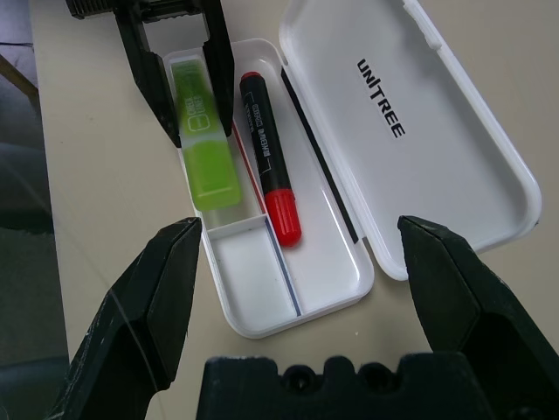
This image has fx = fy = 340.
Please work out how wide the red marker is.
1.7 centimeters
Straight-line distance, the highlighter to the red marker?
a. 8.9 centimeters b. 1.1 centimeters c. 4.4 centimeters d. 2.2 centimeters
c.
